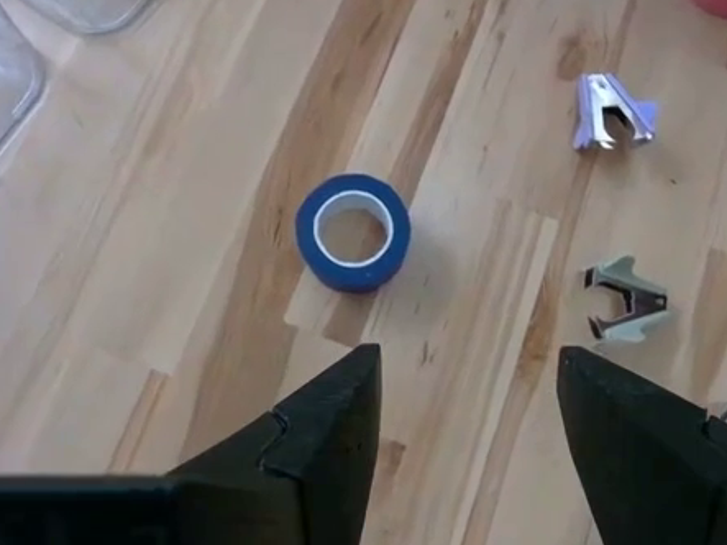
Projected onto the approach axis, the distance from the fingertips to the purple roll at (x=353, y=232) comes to 203 millimeters.
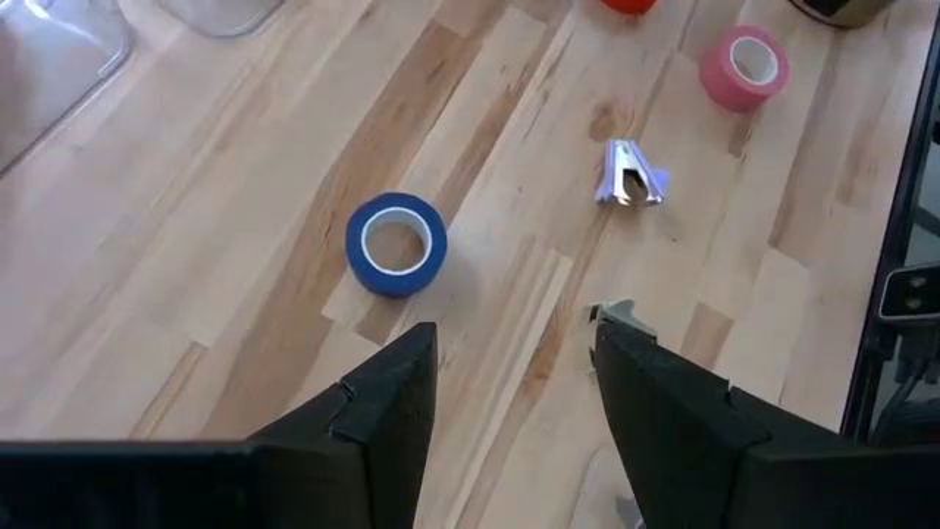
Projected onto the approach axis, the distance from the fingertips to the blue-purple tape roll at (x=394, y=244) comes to 200 millimeters.
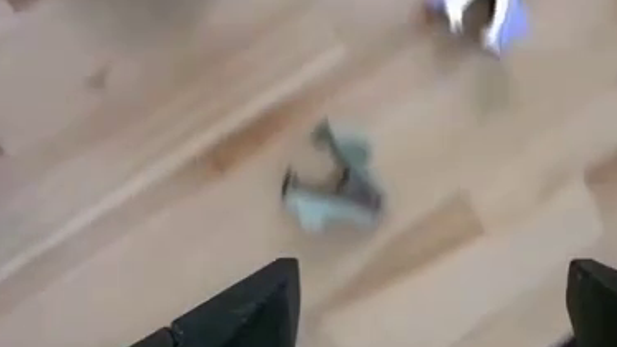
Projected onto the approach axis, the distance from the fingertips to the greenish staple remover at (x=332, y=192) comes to 154 millimeters.
